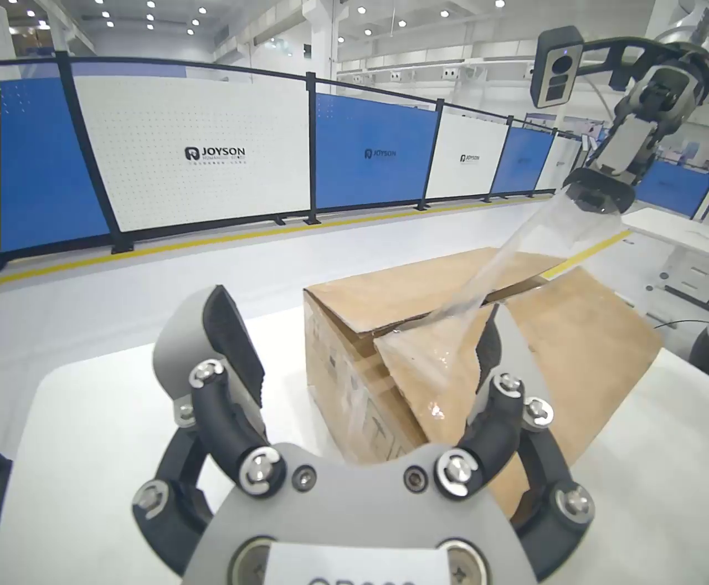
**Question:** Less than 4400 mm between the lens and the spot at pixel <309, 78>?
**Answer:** yes

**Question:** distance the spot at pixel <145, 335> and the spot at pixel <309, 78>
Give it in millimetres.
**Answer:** Best guess: 2108 mm.

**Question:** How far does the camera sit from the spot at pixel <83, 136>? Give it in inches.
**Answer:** It's 57.9 in away.

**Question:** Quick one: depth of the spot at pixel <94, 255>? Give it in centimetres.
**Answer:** Approximately 172.9 cm.

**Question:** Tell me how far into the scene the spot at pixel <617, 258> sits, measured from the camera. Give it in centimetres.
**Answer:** Roughly 256.1 cm.

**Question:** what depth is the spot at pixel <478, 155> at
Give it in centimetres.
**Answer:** 334.5 cm, roughly.

